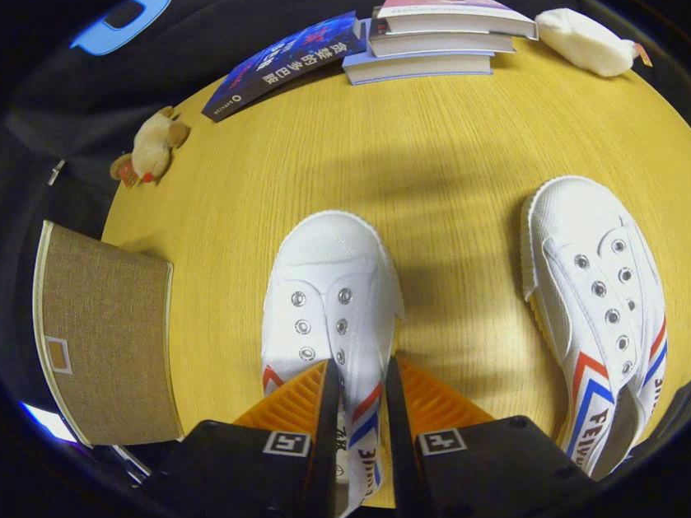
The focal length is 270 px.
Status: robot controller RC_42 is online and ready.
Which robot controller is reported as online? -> RC_42
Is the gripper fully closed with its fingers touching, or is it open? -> It is open.
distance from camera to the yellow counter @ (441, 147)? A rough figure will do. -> Around 19 cm
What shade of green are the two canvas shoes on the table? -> The shoes aren't green; they are white with red and blue stripes.
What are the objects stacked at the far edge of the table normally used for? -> They are books, which are normally used for reading.
